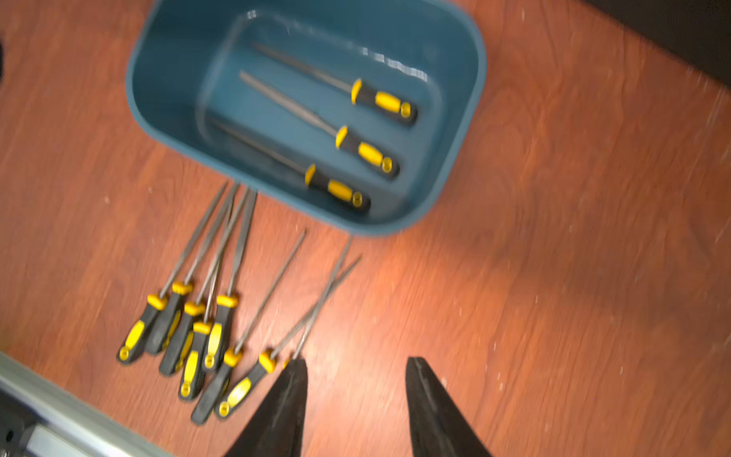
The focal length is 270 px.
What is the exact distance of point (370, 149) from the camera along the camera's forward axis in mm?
232

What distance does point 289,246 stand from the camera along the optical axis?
24.6cm

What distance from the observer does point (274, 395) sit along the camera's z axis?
0.07 metres

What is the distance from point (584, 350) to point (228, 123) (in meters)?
0.37

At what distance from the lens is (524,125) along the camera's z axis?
0.801 ft

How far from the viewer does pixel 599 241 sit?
237mm

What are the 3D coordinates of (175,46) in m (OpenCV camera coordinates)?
(-0.160, -0.143, 0.222)

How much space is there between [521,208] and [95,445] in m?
0.43

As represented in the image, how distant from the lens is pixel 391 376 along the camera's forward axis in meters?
0.24

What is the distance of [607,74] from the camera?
24.3 cm

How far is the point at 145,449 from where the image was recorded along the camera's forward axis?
0.24 meters

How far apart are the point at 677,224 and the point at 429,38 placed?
0.26 metres

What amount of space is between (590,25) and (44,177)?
0.54 meters

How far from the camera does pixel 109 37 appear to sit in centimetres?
26.8

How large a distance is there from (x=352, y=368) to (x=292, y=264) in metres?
0.10

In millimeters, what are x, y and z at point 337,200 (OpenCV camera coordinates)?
(-25, -23, 233)

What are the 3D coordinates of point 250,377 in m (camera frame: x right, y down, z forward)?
(-0.099, 0.118, 0.230)

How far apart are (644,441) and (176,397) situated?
0.40 metres
